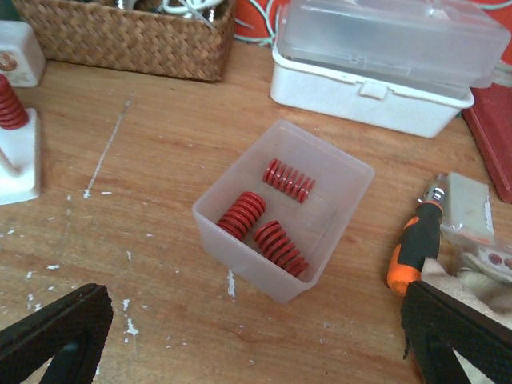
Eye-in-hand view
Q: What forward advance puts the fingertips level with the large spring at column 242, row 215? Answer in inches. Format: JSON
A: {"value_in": 7.1}
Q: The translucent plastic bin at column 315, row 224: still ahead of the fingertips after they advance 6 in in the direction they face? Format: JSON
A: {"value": true}
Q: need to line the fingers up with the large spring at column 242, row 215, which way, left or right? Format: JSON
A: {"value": "left"}
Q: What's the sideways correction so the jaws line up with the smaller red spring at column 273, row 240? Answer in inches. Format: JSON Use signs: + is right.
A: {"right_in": 0.5}
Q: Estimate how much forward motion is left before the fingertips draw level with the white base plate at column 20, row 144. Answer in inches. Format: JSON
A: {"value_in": 9.1}
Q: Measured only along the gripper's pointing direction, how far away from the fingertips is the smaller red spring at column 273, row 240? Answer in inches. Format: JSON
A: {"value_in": 6.3}
